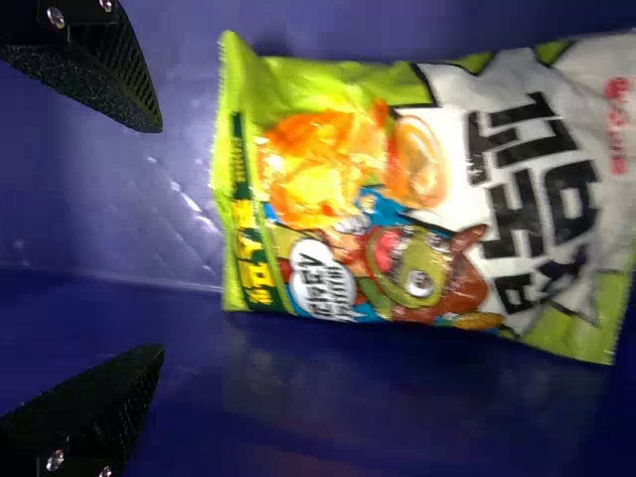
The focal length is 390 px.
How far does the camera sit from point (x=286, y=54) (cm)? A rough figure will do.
24 cm

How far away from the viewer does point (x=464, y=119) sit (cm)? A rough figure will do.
18 cm

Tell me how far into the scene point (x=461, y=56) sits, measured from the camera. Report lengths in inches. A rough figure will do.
9 in

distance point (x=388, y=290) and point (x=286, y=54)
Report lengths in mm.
155 mm

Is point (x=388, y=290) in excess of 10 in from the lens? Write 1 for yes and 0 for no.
0

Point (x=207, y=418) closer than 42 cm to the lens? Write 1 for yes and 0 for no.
1

